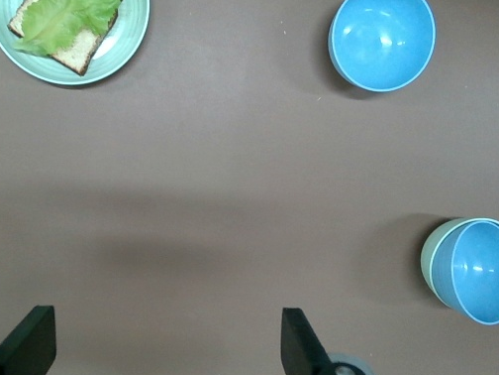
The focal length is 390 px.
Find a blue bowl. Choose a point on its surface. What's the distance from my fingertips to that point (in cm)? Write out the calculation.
Where the fingertips would meet: at (170, 316), depth ≈ 16.4 cm
Blue bowl: at (381, 40), depth ≈ 51.9 cm
Ahead = object depth - fingertip depth = 51.9 - 16.4 = 35.5 cm
Right of the fingertips ≈ 26.6 cm
Down from the fingertips ≈ -24.0 cm
Straight-line distance = sqrt(ahead^2 + right^2 + down^2) = sqrt(35.5^2 + 26.6^2 + (-24.0)^2) = 50.4 cm
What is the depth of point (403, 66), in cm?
50.8
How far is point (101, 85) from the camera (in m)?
0.509
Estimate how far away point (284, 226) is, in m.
0.551
